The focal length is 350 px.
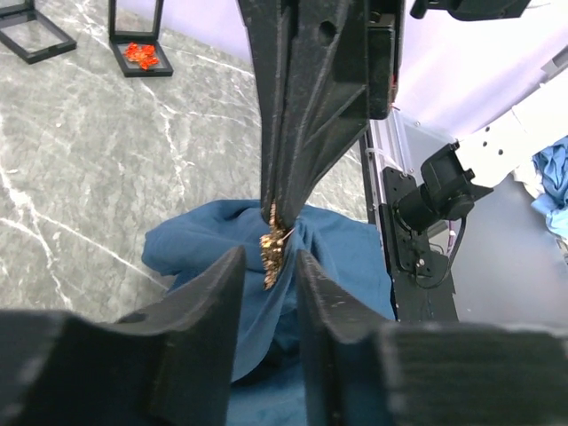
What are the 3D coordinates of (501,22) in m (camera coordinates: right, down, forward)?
(0.378, -0.333, 0.593)

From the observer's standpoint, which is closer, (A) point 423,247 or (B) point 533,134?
(B) point 533,134

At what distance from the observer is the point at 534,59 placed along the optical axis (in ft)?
2.127

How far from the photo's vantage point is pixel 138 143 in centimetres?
43.0

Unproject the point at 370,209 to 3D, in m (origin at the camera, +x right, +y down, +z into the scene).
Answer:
(0.141, -0.010, 0.559)

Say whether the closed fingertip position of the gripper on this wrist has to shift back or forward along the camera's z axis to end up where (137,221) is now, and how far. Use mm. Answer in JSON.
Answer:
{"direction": "forward", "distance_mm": 231}

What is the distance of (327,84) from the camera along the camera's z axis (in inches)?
6.26

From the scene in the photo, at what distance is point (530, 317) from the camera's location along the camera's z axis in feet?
1.955

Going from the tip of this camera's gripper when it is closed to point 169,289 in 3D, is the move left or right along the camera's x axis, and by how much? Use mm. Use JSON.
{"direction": "left", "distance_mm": 110}

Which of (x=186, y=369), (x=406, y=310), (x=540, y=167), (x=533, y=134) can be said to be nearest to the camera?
(x=186, y=369)

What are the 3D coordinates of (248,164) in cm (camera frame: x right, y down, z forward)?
(-4.9, -7.1, 49.1)

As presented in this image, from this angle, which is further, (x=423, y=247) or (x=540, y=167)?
(x=540, y=167)

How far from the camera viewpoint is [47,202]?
0.349 m

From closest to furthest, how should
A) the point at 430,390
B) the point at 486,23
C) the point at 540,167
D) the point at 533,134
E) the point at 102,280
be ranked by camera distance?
1. the point at 430,390
2. the point at 102,280
3. the point at 533,134
4. the point at 486,23
5. the point at 540,167

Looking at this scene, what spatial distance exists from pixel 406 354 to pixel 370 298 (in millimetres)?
454

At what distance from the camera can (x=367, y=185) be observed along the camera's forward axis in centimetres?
58.4

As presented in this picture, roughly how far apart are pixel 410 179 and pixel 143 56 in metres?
0.477

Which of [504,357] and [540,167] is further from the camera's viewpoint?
[540,167]

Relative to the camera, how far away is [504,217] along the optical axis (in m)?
0.724

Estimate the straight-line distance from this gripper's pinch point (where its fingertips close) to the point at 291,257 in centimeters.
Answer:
1.1

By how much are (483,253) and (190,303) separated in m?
0.668

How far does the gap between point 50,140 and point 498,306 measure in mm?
688

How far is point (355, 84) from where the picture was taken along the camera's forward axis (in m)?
0.165

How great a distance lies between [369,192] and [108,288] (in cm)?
41.2

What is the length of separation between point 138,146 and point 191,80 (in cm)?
16.1

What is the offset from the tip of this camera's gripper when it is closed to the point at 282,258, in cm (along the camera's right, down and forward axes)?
(0.6, 0.1, 0.2)

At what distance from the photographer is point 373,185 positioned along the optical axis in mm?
591
